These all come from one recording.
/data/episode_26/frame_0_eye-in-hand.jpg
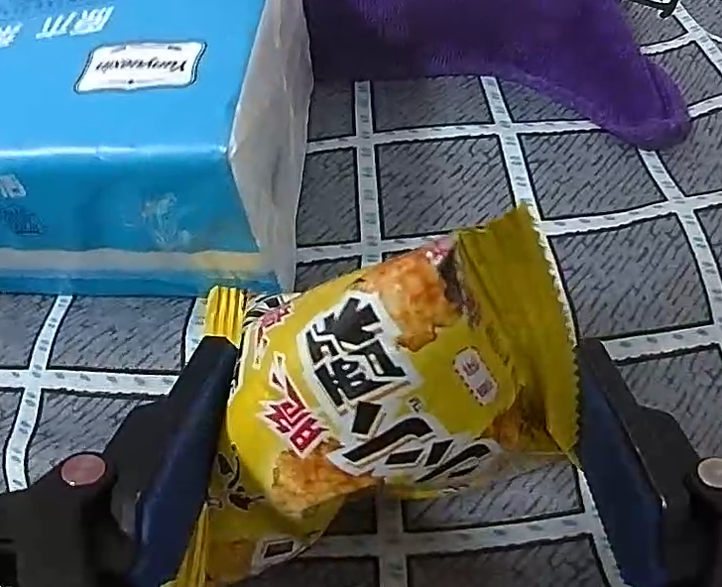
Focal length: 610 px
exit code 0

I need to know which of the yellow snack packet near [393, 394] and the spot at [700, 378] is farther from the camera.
the spot at [700, 378]
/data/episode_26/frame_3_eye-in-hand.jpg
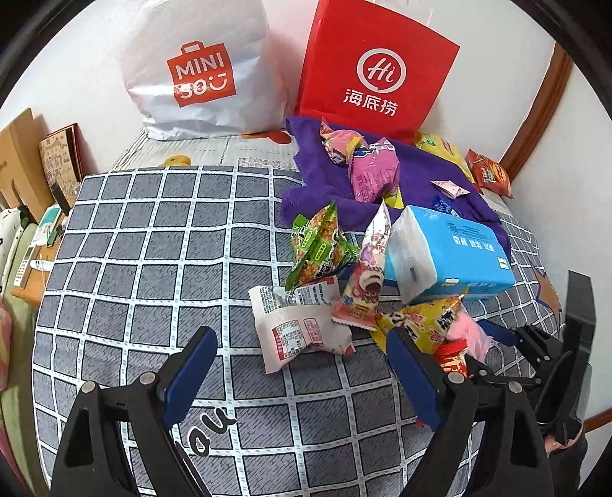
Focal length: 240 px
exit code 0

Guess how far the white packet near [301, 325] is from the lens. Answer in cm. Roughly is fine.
around 16 cm
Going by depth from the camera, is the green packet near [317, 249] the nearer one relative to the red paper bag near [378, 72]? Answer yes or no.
yes
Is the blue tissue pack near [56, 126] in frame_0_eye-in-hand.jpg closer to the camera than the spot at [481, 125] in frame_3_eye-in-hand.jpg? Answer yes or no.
yes
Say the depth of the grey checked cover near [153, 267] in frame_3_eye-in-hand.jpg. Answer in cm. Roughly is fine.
around 18 cm
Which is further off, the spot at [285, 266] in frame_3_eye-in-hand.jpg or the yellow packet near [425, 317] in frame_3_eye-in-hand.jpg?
the spot at [285, 266] in frame_3_eye-in-hand.jpg
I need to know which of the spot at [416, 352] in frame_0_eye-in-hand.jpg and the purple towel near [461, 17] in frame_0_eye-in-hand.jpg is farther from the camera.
the purple towel near [461, 17] in frame_0_eye-in-hand.jpg
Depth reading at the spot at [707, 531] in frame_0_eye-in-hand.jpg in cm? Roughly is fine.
around 7 cm
